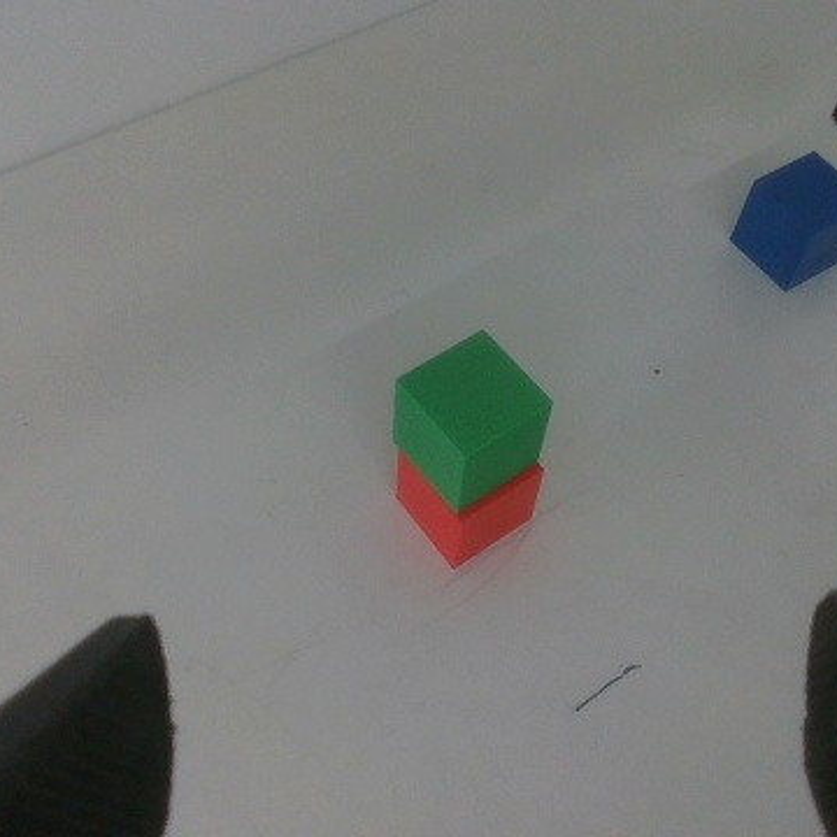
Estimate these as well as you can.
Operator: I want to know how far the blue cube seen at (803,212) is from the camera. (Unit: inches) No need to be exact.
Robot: 24 inches.
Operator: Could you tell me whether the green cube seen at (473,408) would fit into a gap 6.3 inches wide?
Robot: Yes.
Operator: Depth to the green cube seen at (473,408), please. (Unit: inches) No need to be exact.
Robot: 18 inches.
